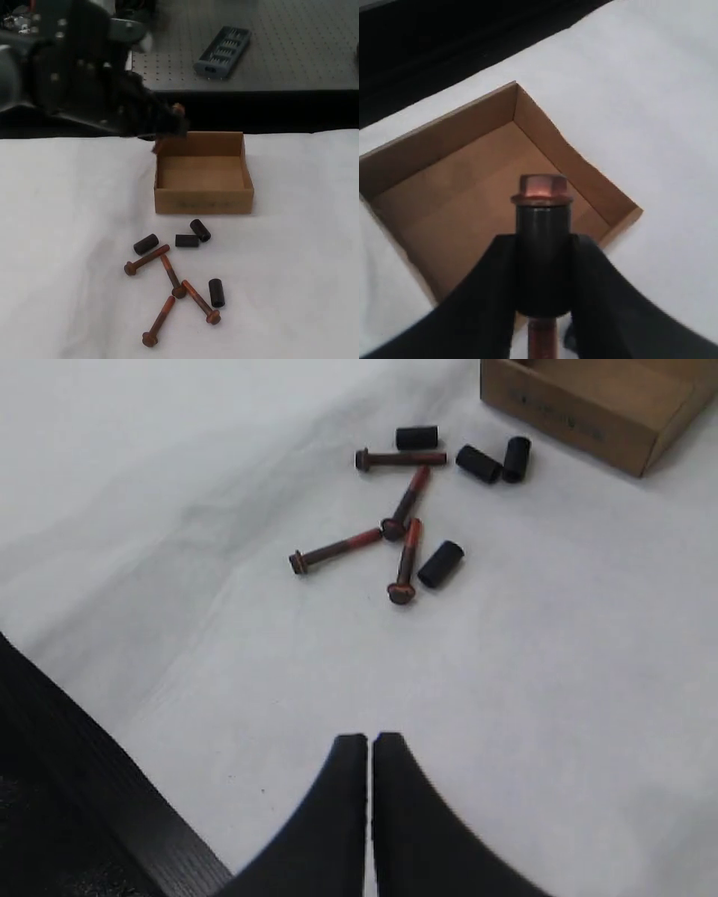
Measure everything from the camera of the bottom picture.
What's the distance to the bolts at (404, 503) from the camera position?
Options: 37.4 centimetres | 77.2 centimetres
37.4 centimetres
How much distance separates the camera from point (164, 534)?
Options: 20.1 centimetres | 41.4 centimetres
41.4 centimetres
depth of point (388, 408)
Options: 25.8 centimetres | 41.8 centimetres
41.8 centimetres
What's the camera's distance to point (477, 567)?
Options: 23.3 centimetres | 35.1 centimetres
35.1 centimetres
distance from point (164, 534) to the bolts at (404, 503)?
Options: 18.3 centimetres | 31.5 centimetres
18.3 centimetres
